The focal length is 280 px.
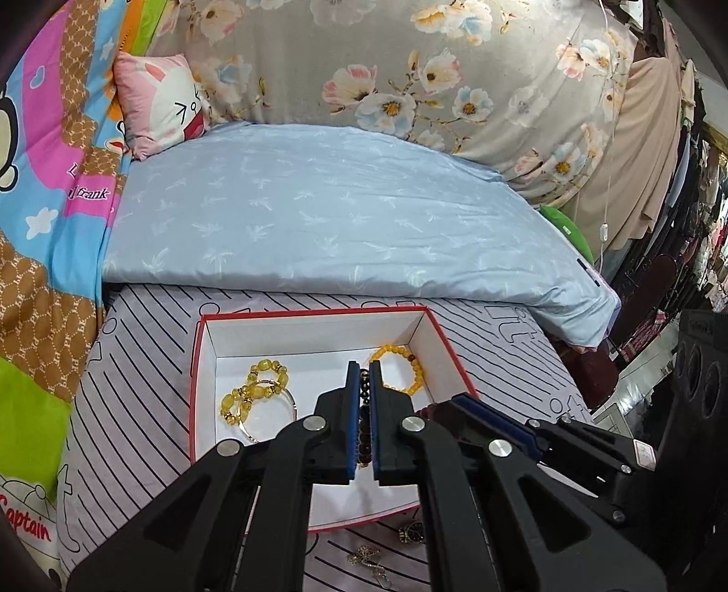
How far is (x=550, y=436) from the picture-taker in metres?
0.11

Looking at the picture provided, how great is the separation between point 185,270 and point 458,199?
2.227ft

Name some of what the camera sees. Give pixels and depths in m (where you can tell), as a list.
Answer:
- yellow bangles [255,394]
- red box [314,313]: 0.258 m

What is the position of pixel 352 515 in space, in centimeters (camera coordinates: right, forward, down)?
(-0.9, 17.9, 18.1)

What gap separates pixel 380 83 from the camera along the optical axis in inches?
30.71

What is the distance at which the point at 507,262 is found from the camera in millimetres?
502

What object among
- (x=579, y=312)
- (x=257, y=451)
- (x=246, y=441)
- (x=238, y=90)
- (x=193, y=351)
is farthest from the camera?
(x=238, y=90)

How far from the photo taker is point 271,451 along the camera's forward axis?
6.4 centimetres

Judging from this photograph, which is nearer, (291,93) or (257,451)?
(257,451)

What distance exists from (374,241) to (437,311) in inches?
5.63

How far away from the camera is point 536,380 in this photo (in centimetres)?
32.8

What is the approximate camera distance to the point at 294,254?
1.170 feet

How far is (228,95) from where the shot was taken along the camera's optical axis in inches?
28.11

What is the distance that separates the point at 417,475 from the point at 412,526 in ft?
0.61

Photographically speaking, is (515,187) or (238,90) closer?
(238,90)

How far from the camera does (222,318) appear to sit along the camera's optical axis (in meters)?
0.23

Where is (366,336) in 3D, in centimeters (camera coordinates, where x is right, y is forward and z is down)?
(0.3, 29.9, 4.3)

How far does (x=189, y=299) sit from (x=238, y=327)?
121 millimetres
